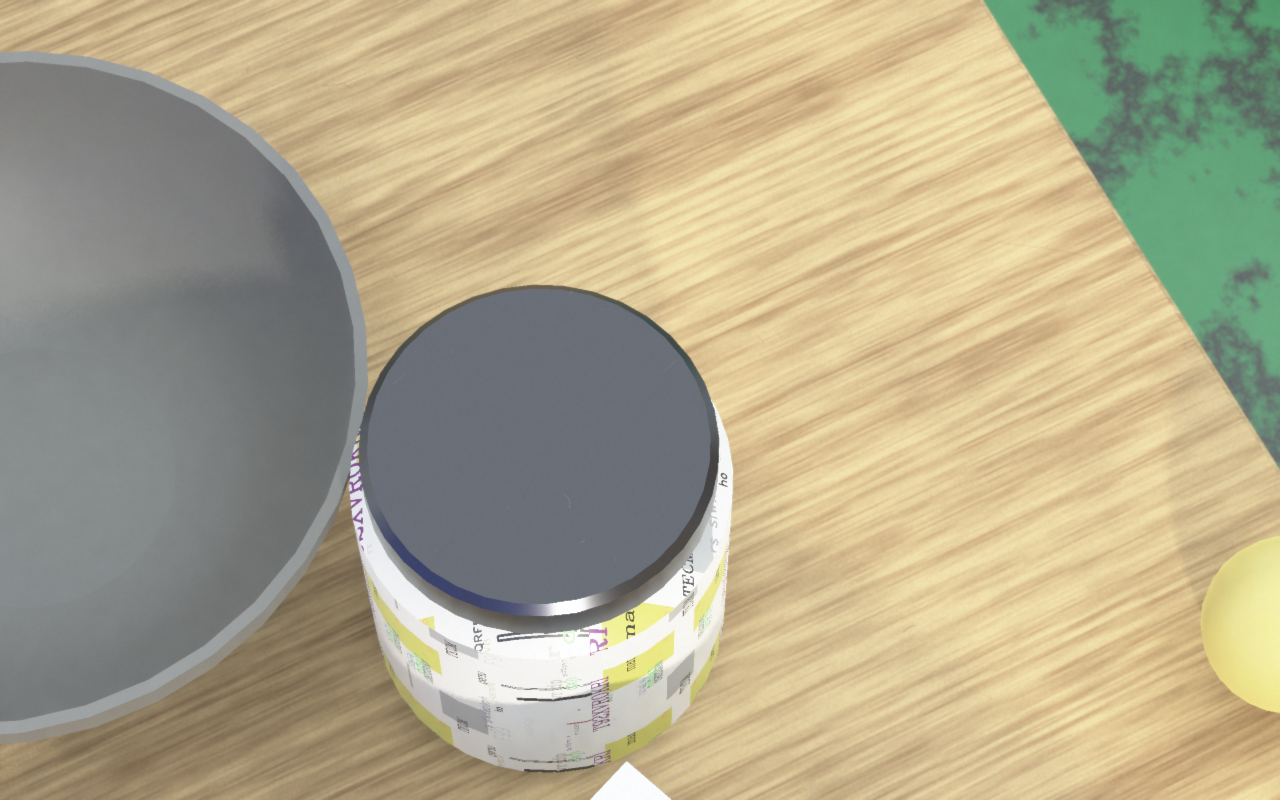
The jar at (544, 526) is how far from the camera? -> Roughly 0.705 m
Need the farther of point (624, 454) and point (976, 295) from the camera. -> Point (976, 295)
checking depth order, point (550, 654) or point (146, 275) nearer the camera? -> Point (550, 654)
